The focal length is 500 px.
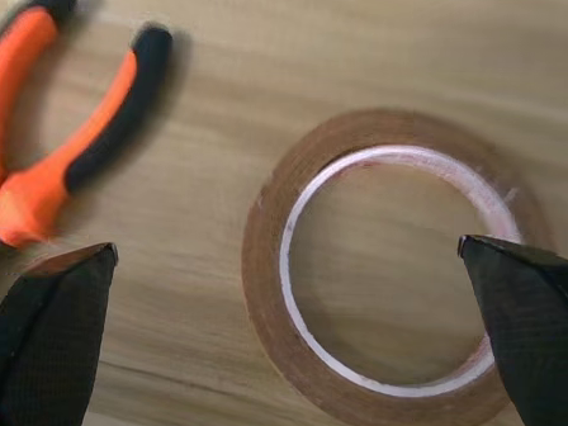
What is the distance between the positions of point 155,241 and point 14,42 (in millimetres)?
83

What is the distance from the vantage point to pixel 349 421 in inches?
6.06

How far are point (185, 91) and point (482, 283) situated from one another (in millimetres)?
119

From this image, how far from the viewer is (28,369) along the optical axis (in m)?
0.06

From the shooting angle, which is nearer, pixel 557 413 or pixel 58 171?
pixel 557 413

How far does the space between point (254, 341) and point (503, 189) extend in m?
0.10

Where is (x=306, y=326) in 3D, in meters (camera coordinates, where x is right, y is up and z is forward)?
(0.007, -0.036, 0.158)

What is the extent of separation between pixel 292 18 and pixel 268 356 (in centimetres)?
12.3

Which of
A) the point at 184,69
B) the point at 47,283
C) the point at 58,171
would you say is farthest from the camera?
the point at 184,69

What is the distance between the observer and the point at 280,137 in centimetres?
17.5

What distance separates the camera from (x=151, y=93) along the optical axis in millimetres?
167

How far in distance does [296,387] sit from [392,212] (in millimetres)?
66

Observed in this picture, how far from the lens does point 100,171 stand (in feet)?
0.53

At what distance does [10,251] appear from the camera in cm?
15.0

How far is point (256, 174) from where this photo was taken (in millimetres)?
170

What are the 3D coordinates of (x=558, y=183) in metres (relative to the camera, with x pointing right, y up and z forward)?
(0.098, 0.011, 0.185)

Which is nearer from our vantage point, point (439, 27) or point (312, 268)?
point (312, 268)

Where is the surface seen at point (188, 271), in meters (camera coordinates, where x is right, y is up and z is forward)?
(-0.031, -0.019, 0.159)

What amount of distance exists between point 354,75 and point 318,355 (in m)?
0.10

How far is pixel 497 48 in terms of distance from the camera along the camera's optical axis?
197 mm

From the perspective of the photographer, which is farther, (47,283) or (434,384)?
(434,384)

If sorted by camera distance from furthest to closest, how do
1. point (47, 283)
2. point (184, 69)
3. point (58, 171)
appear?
1. point (184, 69)
2. point (58, 171)
3. point (47, 283)

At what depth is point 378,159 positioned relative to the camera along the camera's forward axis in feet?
0.58
